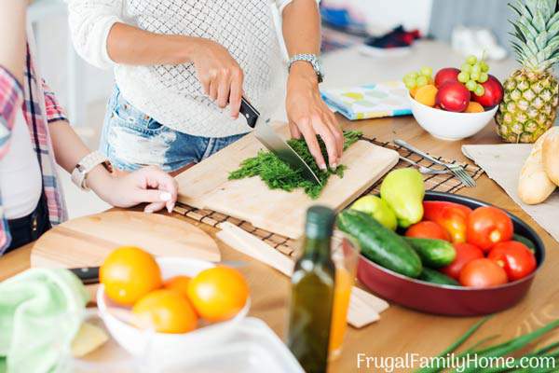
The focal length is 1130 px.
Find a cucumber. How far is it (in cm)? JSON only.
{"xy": [380, 243], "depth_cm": 167.1}
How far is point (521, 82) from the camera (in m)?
2.264
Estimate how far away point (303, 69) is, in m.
2.272
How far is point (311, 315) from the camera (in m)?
1.436
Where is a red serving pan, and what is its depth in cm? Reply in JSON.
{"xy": [446, 293], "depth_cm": 164.4}
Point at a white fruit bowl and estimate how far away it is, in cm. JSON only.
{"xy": [164, 339], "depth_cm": 143.8}
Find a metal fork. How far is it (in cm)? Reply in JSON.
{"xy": [449, 166], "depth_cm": 217.7}
